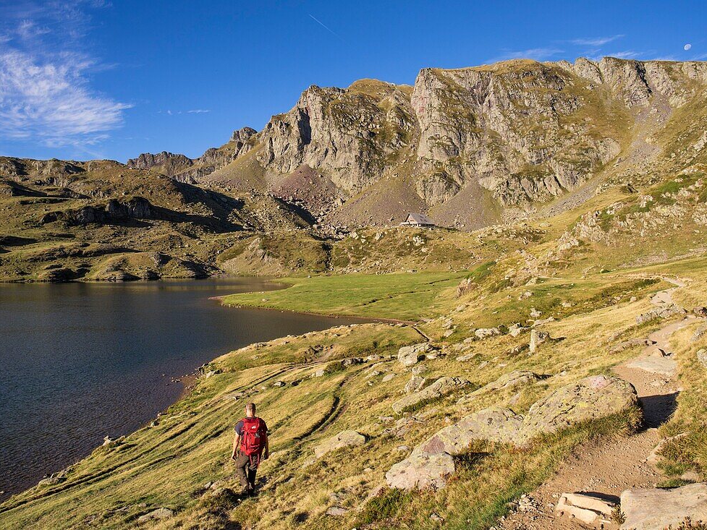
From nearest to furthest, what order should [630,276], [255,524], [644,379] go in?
[255,524] → [644,379] → [630,276]

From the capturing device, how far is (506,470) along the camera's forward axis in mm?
16062

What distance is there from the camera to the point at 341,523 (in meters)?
16.3

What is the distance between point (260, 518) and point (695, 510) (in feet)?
55.6

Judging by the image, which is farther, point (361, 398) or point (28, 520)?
point (361, 398)

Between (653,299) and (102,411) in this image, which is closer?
(653,299)

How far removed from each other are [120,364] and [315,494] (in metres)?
74.7

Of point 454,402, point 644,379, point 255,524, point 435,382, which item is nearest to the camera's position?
point 255,524

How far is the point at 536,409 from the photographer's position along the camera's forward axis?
19.5 meters

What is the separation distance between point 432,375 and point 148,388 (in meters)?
51.1

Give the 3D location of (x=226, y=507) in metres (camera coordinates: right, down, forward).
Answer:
(-6.59, 12.72, 21.19)

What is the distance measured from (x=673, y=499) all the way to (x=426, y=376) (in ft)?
95.9

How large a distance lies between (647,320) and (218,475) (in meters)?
37.1

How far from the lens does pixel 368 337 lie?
7913 centimetres

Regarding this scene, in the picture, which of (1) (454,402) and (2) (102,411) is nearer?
(1) (454,402)

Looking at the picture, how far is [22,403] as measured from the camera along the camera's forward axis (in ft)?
195

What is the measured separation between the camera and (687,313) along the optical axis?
33384mm

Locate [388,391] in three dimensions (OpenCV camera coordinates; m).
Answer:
(3.55, 12.84, 40.71)

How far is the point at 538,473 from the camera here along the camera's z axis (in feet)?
49.2

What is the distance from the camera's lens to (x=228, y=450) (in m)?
34.8

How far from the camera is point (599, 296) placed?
62.4m

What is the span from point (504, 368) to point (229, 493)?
921 inches

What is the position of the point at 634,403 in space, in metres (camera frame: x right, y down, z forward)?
(12.28, 6.05, 17.37)
